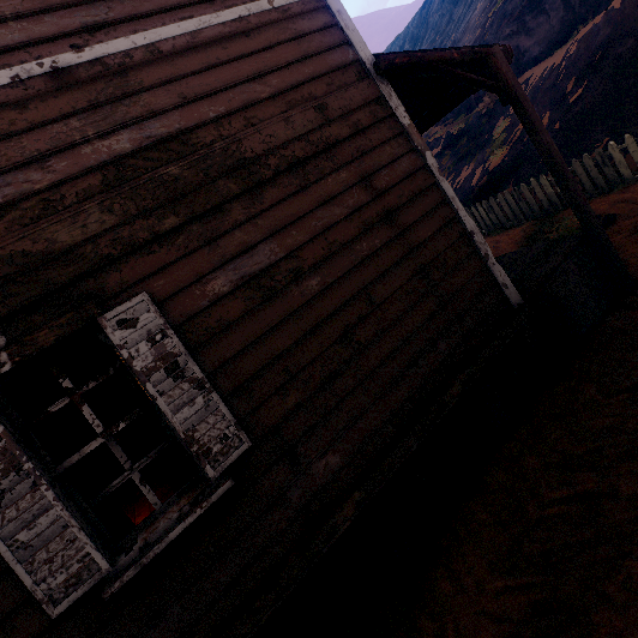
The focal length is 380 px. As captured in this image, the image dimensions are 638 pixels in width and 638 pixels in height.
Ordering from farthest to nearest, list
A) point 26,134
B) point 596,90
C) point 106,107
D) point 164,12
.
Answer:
point 596,90 > point 164,12 > point 106,107 > point 26,134

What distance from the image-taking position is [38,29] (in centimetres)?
257

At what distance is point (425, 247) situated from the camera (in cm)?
399

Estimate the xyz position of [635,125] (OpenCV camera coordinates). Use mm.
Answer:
(7730, -4790, 9730)

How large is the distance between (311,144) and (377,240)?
1.10 metres

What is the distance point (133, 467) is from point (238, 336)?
1157 mm

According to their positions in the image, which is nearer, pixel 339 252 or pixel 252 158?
pixel 252 158

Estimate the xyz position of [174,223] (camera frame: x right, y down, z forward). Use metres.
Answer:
(-1.12, -0.74, 2.86)

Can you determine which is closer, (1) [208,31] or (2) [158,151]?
(2) [158,151]

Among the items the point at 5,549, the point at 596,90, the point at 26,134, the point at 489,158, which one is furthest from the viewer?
the point at 489,158

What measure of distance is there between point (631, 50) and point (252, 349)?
13.3 meters

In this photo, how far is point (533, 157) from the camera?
12434mm

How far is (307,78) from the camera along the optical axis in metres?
3.58

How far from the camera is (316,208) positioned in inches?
136

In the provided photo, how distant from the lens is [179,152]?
2.95 m

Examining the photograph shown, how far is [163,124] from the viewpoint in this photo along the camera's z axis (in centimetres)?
291

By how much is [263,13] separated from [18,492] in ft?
14.1

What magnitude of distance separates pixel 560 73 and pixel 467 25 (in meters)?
19.8

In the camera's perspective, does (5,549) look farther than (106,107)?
No

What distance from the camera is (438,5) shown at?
4216 centimetres

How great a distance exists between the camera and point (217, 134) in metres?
3.12

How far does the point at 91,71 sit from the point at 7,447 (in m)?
2.70

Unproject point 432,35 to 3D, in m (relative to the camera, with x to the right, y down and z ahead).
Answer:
(12.01, -30.38, 40.25)
